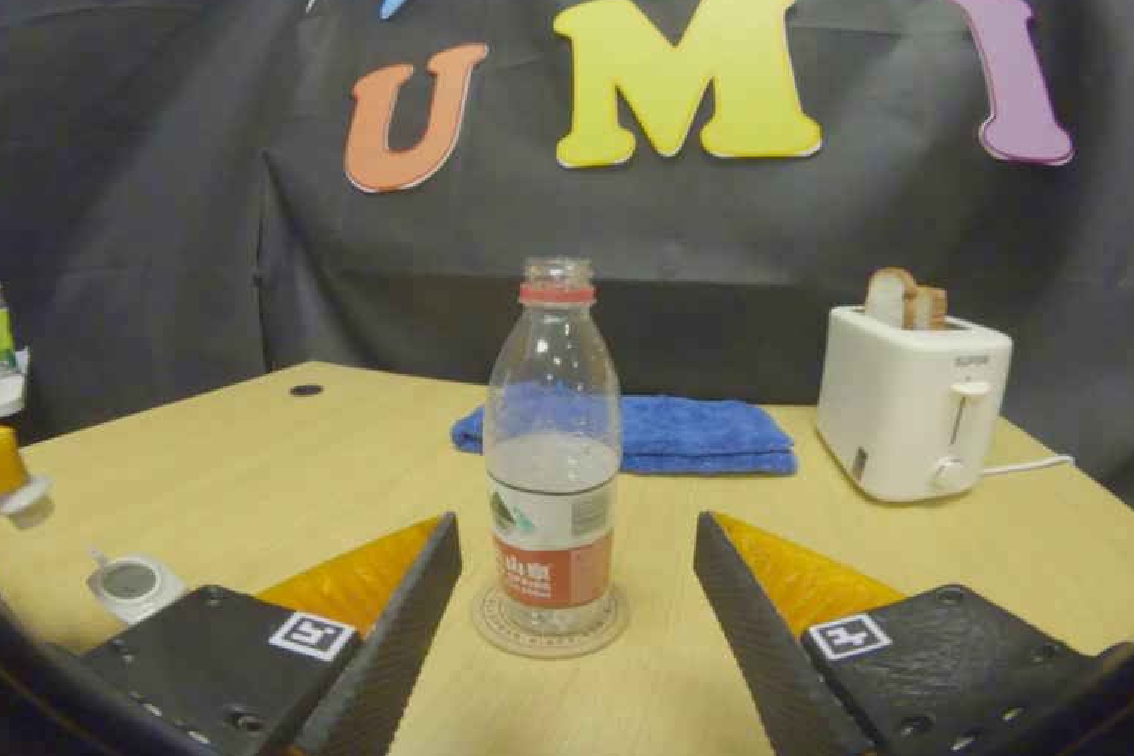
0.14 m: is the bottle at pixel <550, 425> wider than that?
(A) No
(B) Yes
(A) No
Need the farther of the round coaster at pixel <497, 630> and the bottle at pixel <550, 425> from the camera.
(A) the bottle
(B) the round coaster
(B) the round coaster
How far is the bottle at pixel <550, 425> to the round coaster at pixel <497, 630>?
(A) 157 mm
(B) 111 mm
(A) 157 mm
